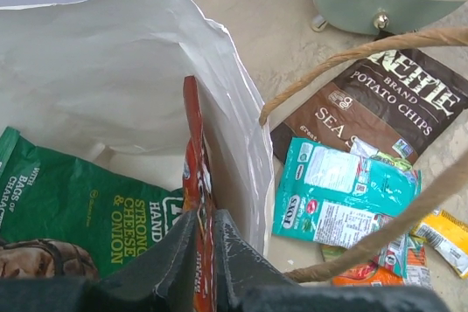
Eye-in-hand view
Which way, and how far, should the hand shift sideways to be centered on the green chip bag @ column 73, row 201 (meters)? -> 0.143 meters left
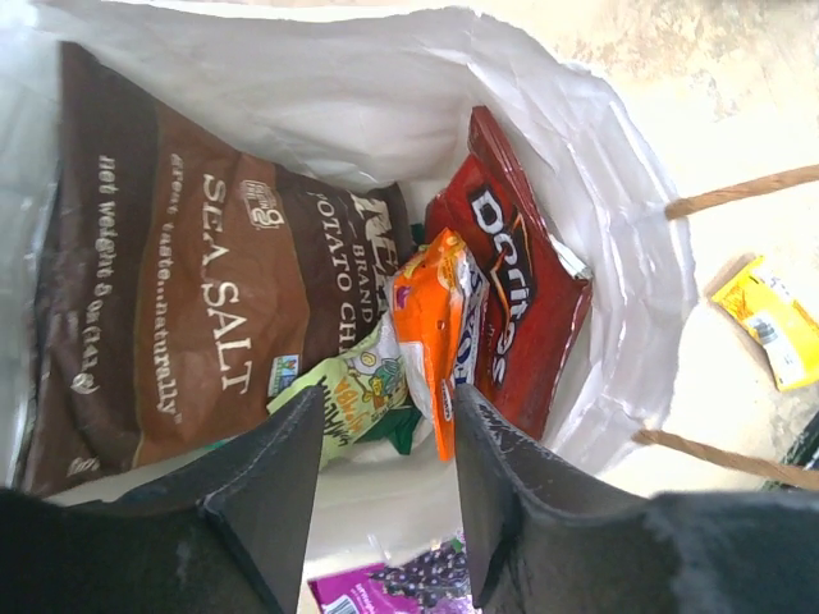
Which way, and how far, should the hand shift sideways to be centered on the orange pouch @ column 431, row 320 (meters)? -> 0.018 meters right
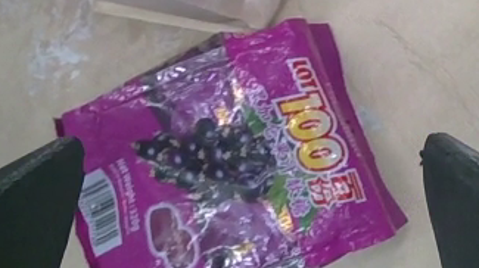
Which way, and how far, should the hand shift sideways to be centered on the purple packet @ column 224, row 173 (meters)? -> 0.023 meters left
